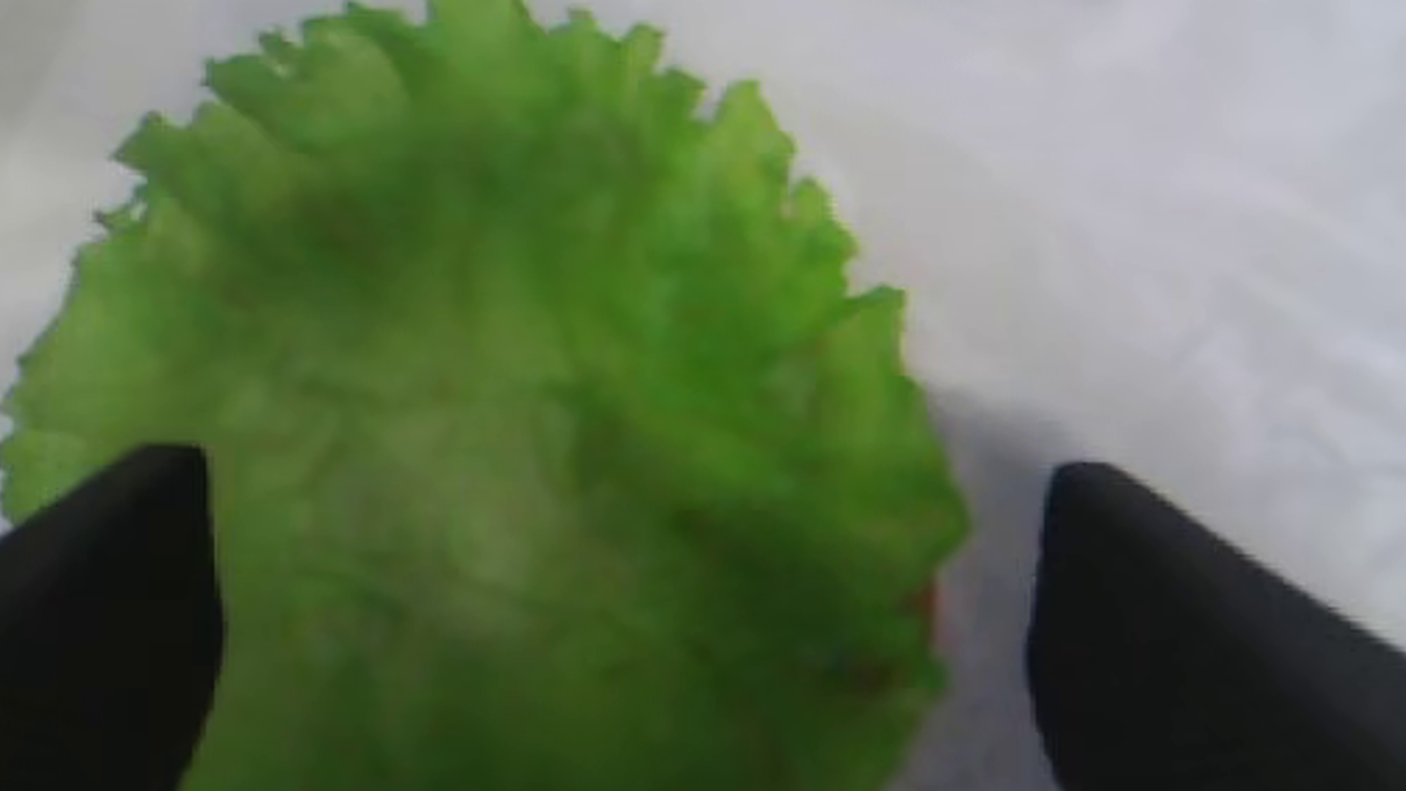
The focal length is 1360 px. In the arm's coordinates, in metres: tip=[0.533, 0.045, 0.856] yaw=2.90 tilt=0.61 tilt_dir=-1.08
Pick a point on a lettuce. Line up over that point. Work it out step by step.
Lettuce: at (591, 502)
Going straight down, the gripper lands at: (718, 499)
Error right in the picture ≈ -0.014 m
Error up in the picture ≈ 0.000 m
Picture right, in the arm's axes = (cos(yaw), sin(yaw)) = (cos(2.90), sin(2.90)) = (-0.971, 0.239)
Picture up, in the arm's axes = (-sin(yaw), cos(yaw)) = (-0.239, -0.971)
Move = error right · picture right + error up · picture up = -0.014 · (-0.971, 0.239) + 0.000 · (-0.239, -0.971) = (0.014, -0.003) m
Target = tip + move = (0.533, 0.045) + (0.014, -0.003) = (0.547, 0.042) m
Distance to move = √(0.014² + (-0.003)²) = 0.014 m
Lined up to begin with (within 0.02 m)? 0.014 < 0.02, so yes
